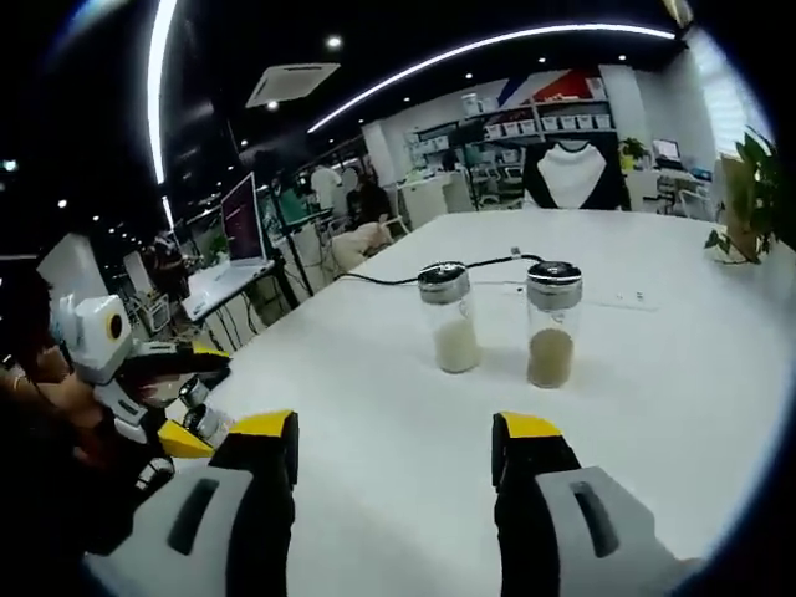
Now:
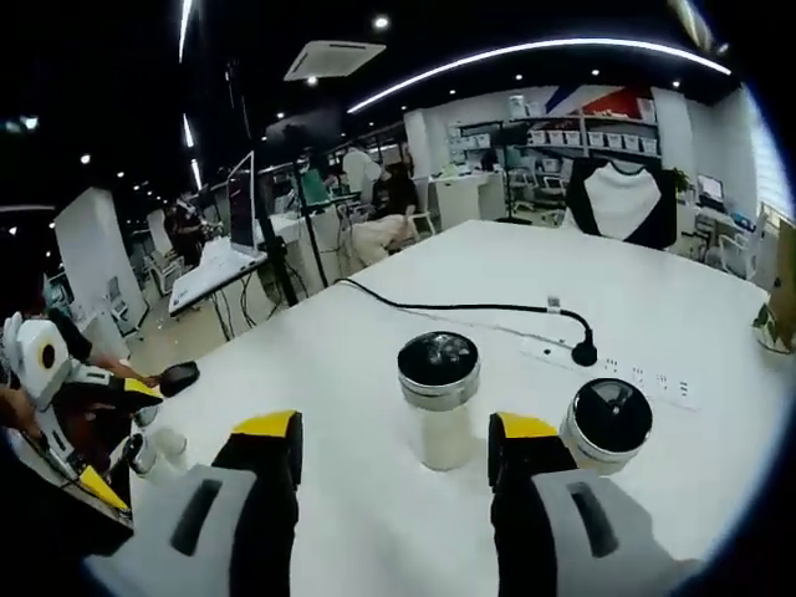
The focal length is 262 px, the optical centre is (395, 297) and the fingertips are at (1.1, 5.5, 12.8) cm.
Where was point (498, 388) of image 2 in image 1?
[487, 325]
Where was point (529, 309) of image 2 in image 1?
[498, 260]
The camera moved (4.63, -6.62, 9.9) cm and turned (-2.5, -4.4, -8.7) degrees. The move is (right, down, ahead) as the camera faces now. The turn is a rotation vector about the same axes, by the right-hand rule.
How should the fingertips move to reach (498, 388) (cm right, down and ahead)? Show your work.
Match in image 1: (487, 325)
Lens distortion: too large to triangulate
Depth ~ 27.2 cm
Right of the camera ~ 11.8 cm
Down from the camera ~ 10.5 cm
Offset = (right, down, depth) - fingertips = (11.8, 10.5, 27.2) - (1.1, 5.5, 12.8) = (10.7, 5.0, 14.4) cm
Would closing now pinch that exact spot? no
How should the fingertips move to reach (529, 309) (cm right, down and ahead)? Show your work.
Match in image 1: (498, 260)
Lens distortion: small
With the camera's turn undone = (498, 260) rotated by (2.5, 4.4, 8.7) degrees = (528, 265)
Shift in y = 265 - 309 = -44 px
Pixels from centre = 265 - 297 = -32 px
Depth = (focal length * move down - pixels from centre * move ahead) / shift = (262 * (-6.62) - (-32) * 9.9) / (-44) = (-1734.44 - (-316.8)) / (-44) = -1417.64 / (-44) = 32.2 cm
Right of the camera ~ 18.2 cm
Down from the camera ~ 1.6 cm
Offset = (right, down, depth) - fingertips = (18.2, 1.6, 32.2) - (1.1, 5.5, 12.8) = (17.1, -3.9, 19.4) cm
Would closing now pinch that exact spot? no
